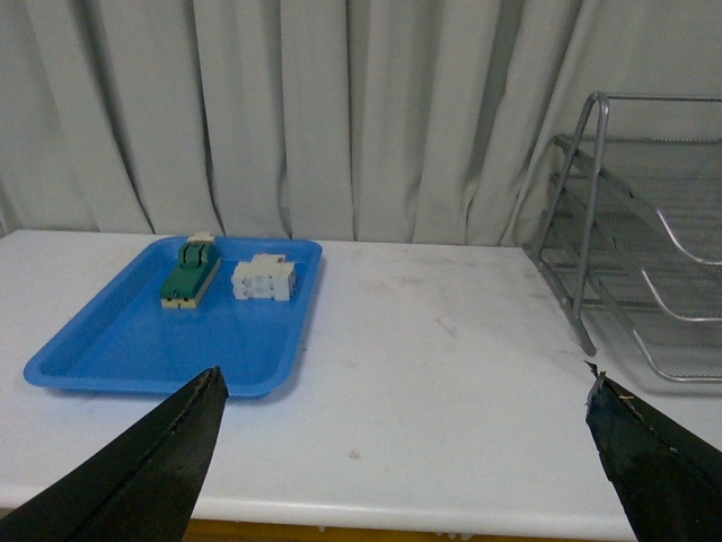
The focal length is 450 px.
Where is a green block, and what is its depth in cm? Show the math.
Location: (190, 276)
Opposite edges: (175, 265), (211, 283)
Apparent size = √((211 - 175)² + (283 - 265)²) = 40 px
Actual size ≈ 5.5 cm
Depth = focal length × actual size / apparent size = 450 × 5.5 / 40 = 61.9 cm
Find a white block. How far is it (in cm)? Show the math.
Location: (265, 278)
Opposite edges: (231, 277), (295, 277)
Apparent size = 295 - 231 = 64 px
Actual size ≈ 8.3 cm
Depth = focal length × actual size / apparent size = 450 × 8.3 / 64 = 58.4 cm
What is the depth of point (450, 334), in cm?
54.3
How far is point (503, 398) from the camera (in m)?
0.454
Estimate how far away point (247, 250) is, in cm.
70.1
